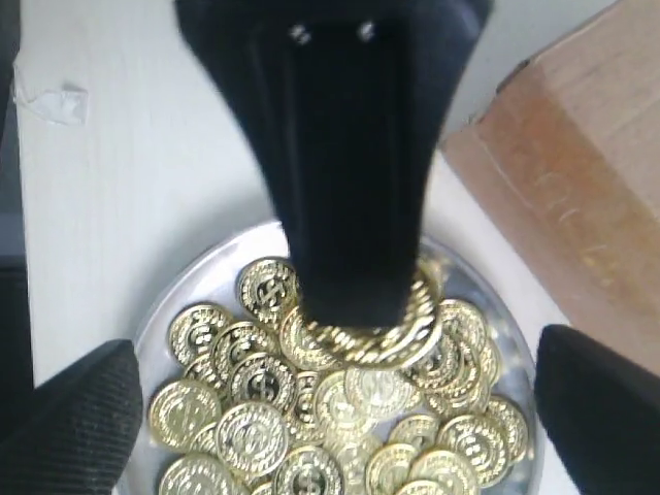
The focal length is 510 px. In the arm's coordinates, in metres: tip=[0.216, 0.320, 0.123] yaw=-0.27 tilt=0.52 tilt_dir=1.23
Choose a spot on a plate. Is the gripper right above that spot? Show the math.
Plate: pixel (202, 284)
Where the gripper would land: (314, 336)
Offset right in the picture ≈ -0.057 m
Offset up in the picture ≈ 0.026 m
Picture right, in the arm's axes = (cos(yaw), sin(yaw)) = (cos(-0.27), sin(-0.27)) = (0.964, -0.267)
Picture up, in the arm's axes = (-sin(yaw), cos(yaw)) = (0.267, 0.964)
Move = offset right × picture right + offset up × picture up = -0.057 × (0.964, -0.267) + 0.026 × (0.267, 0.964) = (-0.048, 0.040) m
New position = tip + move = (0.216, 0.320) + (-0.048, 0.040) = (0.168, 0.360) m
Length of the move = √((-0.048)² + 0.040²) = 0.062 m
Lined up (within 0.02 m)? 0.062 ≥ 0.02, so no
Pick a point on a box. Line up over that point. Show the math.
Box: pixel (576, 174)
Where the gripper would land: (314, 336)
Offset right in the picture ≈ 0.096 m
Offset up in the picture ≈ 0.067 m
Picture right, in the arm's axes = (cos(yaw), sin(yaw)) = (cos(-0.27), sin(-0.27)) = (0.964, -0.267)
Picture up, in the arm's axes = (-sin(yaw), cos(yaw)) = (0.267, 0.964)
Move = offset right × picture right + offset up × picture up = 0.096 × (0.964, -0.267) + 0.067 × (0.267, 0.964) = (0.110, 0.039) m
New position = tip + move = (0.216, 0.320) + (0.110, 0.039) = (0.326, 0.359) m
Length of the move = √(0.110² + 0.039²) = 0.117 m
Lined up already (within 0.02 m)? 0.117 ≥ 0.02, so no
